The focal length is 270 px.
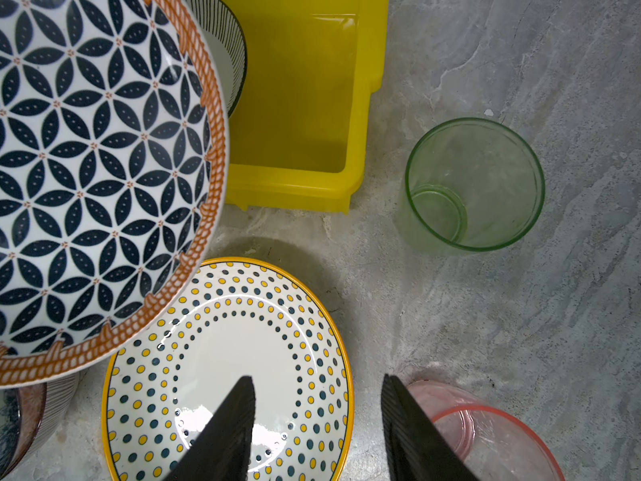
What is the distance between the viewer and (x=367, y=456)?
228mm

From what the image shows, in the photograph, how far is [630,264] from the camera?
0.237 metres

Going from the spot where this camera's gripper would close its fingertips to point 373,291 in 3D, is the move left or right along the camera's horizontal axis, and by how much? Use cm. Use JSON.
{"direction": "right", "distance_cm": 5.2}

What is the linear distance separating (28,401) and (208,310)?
0.129 metres

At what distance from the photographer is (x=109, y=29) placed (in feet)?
0.441

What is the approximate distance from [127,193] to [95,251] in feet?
0.112

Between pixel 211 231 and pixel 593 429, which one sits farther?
pixel 593 429

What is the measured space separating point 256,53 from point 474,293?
0.326m

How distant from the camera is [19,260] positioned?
141 millimetres

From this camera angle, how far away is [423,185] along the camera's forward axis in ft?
0.843

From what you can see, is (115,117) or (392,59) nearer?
(115,117)

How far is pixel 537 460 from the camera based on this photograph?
14.4 centimetres

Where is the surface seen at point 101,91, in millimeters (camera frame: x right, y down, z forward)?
(-116, -74, 141)

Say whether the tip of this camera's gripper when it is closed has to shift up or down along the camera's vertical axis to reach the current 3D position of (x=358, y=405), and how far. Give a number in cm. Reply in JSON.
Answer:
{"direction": "down", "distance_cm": 8.3}

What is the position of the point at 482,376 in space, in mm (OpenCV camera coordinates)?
(137, 107, 232)

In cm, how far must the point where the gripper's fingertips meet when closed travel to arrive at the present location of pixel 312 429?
16.3

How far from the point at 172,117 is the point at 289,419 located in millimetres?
230

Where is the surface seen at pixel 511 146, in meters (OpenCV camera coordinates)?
(0.125, -0.058, 0.178)

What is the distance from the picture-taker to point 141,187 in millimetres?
148

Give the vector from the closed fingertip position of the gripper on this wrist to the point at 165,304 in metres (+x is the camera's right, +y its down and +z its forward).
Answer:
(-0.069, -0.022, 0.029)

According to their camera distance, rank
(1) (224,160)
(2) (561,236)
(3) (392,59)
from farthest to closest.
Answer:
(3) (392,59)
(2) (561,236)
(1) (224,160)

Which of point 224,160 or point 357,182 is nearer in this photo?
point 224,160

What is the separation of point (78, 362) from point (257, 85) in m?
0.278

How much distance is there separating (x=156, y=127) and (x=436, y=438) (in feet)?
0.570

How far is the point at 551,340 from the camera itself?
9.14 inches

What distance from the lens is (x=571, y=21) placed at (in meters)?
0.283

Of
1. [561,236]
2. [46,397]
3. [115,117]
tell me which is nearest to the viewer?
[115,117]
